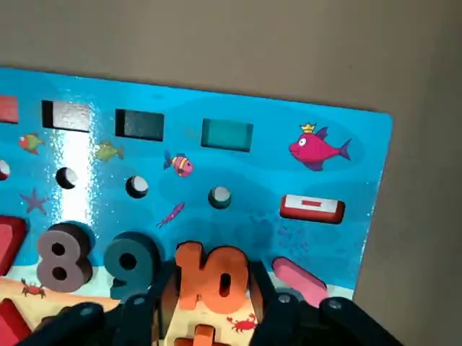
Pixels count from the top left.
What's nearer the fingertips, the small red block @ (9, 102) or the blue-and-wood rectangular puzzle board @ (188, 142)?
the blue-and-wood rectangular puzzle board
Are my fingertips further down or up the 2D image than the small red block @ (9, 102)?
down
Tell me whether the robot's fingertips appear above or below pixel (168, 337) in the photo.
above
